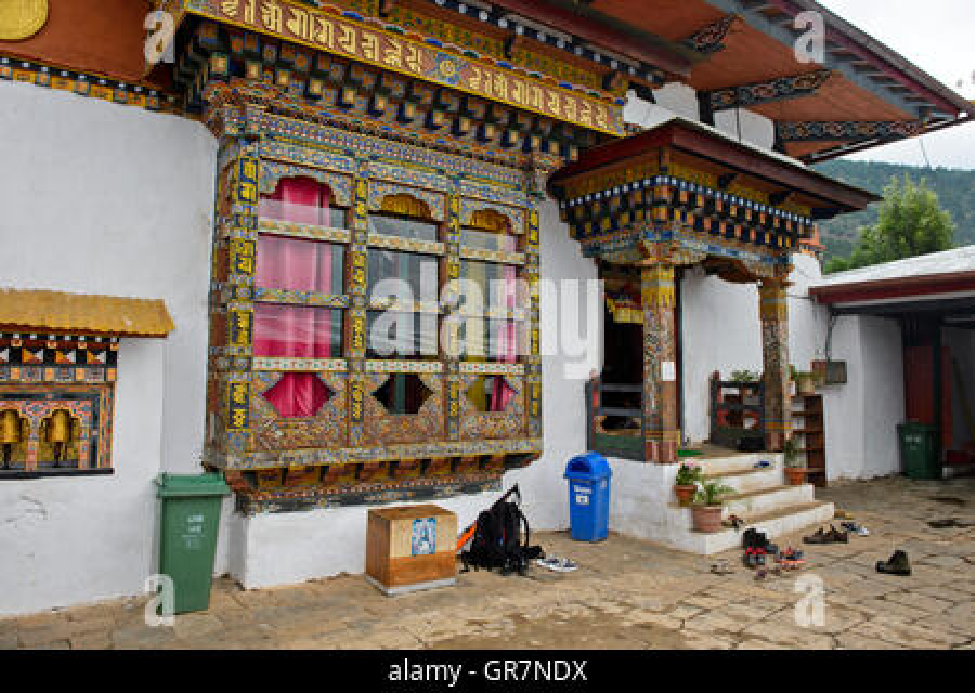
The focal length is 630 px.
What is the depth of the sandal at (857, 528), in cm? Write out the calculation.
Edge pixels: (841, 521), (869, 535)
Actual size ≈ 36.5 cm
Apparent size = √((869 − 841)² + (535 − 521)²) = 31 px
Depth = focal length × actual size ÷ apparent size = 630 × 36.5 ÷ 31 = 741.8 cm
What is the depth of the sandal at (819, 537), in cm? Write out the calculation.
Edge pixels: (802, 540), (833, 539)
Actual size ≈ 34.7 cm
Apparent size = √((833 − 802)² + (540 − 539)²) = 31 px
Depth = focal length × actual size ÷ apparent size = 630 × 34.7 ÷ 31 = 705.2 cm
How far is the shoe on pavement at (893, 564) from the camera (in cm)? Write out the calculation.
Edge pixels: (875, 567), (911, 567)
Actual size ≈ 33.8 cm
Apparent size = 911 − 875 = 36 px
Depth = focal length × actual size ÷ apparent size = 630 × 33.8 ÷ 36 = 591.5 cm
